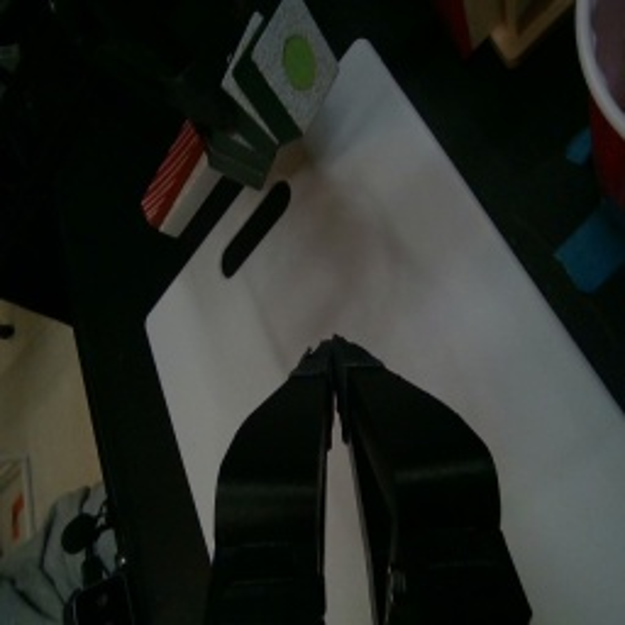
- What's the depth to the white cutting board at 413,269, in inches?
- 9.7 in
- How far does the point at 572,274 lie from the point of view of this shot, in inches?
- 7.9 in
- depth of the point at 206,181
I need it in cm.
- 34.4 cm
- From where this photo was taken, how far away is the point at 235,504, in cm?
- 7.1 cm
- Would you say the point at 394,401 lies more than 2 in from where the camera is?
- Yes
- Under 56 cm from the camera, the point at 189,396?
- Yes
